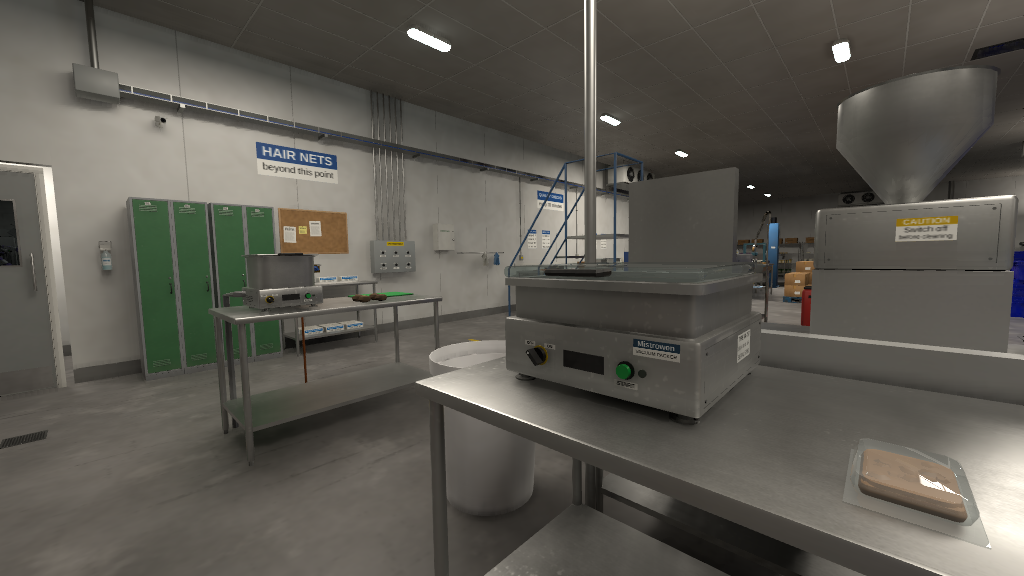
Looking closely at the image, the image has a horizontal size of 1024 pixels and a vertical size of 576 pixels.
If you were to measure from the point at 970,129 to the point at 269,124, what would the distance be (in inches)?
234.71

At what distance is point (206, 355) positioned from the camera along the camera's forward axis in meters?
4.247

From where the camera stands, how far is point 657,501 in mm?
1528

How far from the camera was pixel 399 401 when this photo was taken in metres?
3.246

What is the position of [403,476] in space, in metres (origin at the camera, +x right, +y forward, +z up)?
(-0.585, 2.131, -1.017)

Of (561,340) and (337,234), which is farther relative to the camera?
(337,234)

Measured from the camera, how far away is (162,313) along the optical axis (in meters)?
3.972

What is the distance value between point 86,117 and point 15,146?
0.589 metres

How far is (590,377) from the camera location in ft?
2.771

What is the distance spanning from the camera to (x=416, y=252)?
6.680m

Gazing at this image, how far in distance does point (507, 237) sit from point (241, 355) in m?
6.396

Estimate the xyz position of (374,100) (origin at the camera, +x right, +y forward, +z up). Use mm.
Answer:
(-2097, 6023, 2859)

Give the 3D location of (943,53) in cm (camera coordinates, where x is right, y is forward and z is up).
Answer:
(558.6, 511.3, 303.6)

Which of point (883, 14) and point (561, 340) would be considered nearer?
point (561, 340)

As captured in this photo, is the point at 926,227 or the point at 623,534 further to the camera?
the point at 623,534

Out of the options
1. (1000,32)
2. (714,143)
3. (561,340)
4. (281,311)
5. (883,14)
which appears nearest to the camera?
(561,340)

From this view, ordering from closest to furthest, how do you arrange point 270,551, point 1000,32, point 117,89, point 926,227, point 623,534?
point 926,227 < point 623,534 < point 270,551 < point 117,89 < point 1000,32

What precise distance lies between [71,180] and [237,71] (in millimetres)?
2057

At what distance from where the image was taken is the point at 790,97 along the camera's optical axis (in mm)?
6489

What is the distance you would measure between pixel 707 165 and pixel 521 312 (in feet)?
40.659

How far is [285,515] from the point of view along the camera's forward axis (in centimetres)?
182.2

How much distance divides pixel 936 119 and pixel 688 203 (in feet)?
2.046

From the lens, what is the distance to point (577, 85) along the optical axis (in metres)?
5.891
